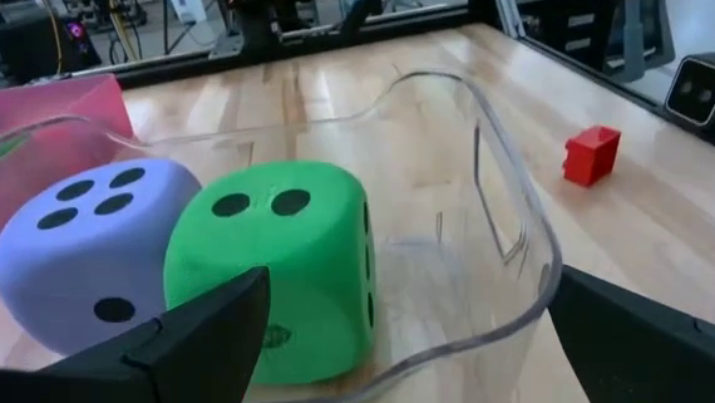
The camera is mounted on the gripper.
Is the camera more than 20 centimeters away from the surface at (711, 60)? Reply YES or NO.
YES
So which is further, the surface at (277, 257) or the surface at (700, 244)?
surface at (700, 244)
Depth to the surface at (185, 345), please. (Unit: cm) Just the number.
6.8
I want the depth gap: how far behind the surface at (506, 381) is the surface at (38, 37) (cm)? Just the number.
353.2
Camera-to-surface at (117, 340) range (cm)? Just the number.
6.7
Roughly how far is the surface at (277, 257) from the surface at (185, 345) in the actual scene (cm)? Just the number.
7.5
